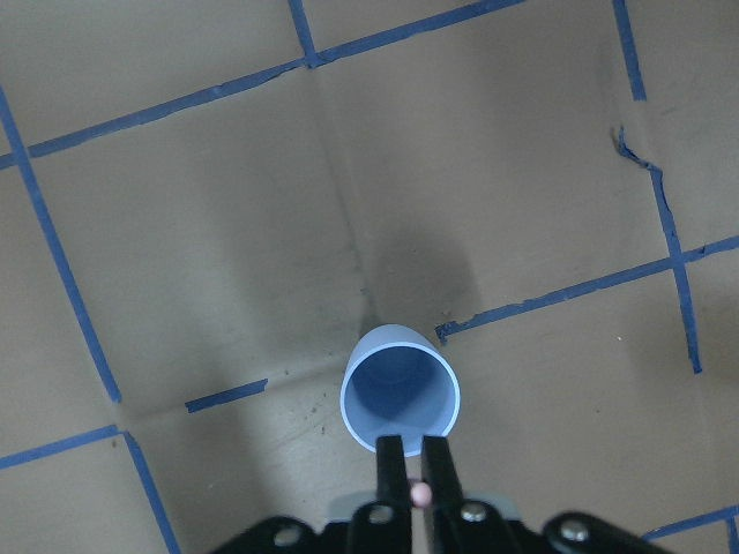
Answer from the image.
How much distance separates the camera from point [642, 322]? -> 44.8 cm
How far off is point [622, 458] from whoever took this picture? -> 46.6 cm
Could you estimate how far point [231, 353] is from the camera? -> 44.9 cm
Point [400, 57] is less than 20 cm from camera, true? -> No
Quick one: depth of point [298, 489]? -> 46.8 cm
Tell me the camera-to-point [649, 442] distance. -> 46.4 cm
